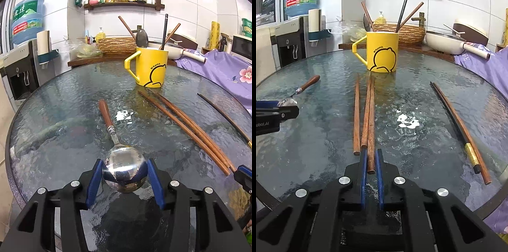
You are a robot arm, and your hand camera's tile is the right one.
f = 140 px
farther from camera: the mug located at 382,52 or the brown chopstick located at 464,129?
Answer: the mug
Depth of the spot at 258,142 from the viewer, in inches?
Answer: 5.3 inches
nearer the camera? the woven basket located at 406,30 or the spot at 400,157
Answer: the spot at 400,157
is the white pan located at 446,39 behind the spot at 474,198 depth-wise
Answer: yes
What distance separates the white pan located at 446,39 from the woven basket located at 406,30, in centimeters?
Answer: 25.4 centimeters
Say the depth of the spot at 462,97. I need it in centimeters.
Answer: 26.3 centimeters
